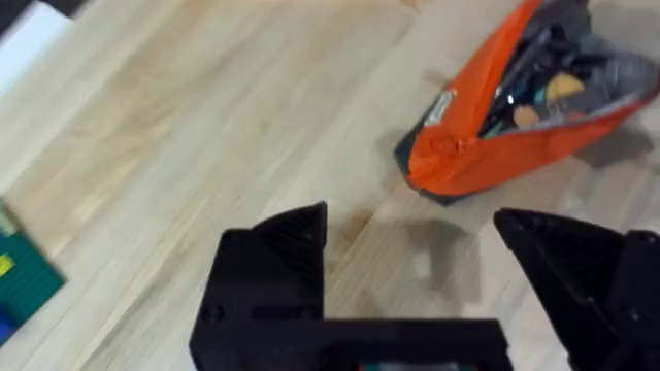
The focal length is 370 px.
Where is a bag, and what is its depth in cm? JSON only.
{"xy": [485, 144], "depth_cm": 29.6}
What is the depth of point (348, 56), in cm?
40.7
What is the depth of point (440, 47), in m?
0.405
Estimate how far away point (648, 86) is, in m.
0.312
